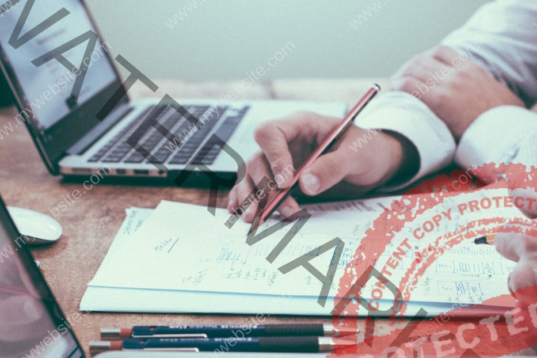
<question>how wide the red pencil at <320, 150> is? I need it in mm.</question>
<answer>roughly 7mm</answer>
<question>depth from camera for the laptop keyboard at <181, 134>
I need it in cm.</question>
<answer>roughly 80.8cm</answer>
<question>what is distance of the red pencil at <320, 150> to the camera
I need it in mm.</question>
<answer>roughly 642mm</answer>
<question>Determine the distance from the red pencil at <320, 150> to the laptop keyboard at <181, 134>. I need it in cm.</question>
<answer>roughly 22.0cm</answer>
